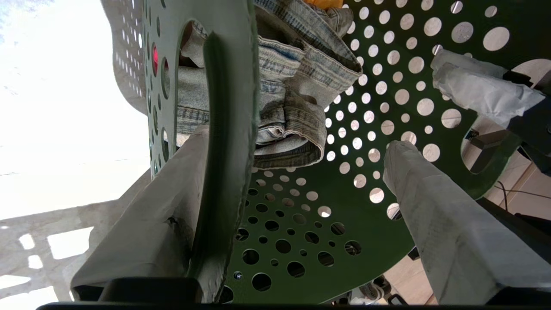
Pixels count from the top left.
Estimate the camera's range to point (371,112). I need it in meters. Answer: 0.326 m.
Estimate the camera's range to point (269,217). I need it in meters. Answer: 0.321 m.
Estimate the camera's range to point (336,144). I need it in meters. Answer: 0.369 m.
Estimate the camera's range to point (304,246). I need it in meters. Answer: 0.296 m.
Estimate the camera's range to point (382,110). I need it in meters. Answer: 0.315 m.
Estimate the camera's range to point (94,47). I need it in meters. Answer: 0.354 m.
